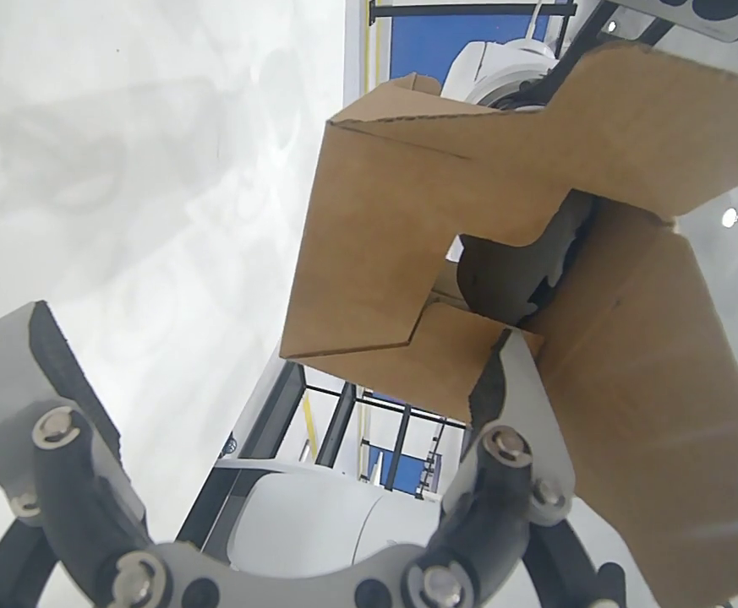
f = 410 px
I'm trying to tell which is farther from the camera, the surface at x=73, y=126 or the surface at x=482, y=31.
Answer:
the surface at x=482, y=31
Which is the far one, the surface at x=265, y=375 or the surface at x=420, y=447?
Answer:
the surface at x=420, y=447
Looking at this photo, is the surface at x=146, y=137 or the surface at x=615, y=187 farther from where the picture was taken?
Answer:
the surface at x=146, y=137
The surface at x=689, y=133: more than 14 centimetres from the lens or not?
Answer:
no
